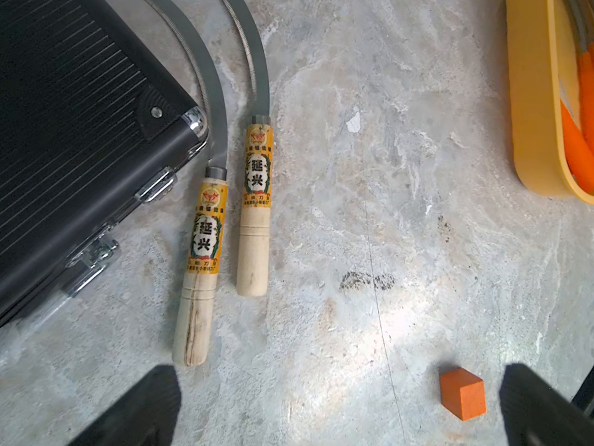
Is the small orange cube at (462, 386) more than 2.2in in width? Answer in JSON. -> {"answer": false}
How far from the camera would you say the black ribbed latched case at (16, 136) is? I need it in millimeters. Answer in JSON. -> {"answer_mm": 183}
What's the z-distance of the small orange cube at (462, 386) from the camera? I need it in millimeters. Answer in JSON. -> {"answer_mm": 317}
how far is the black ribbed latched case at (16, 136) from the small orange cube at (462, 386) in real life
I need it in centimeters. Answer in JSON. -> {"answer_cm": 38.0}
